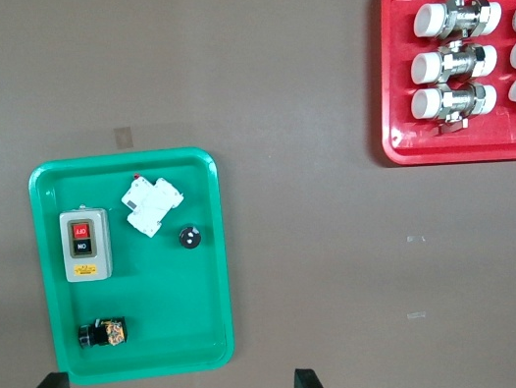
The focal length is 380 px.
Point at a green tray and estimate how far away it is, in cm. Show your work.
Pixel: (169, 289)
Edges: (120, 154), (145, 376)
Apparent size = sqrt((145 - 120)^2 + (376 - 154)^2) = 223 px
Physical size: about 33.0 cm
Distance = focal length * physical size / apparent size = 380 * 33.0 / 223 = 56.2 cm
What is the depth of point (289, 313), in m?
0.604
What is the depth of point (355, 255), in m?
0.599
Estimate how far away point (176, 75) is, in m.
0.546
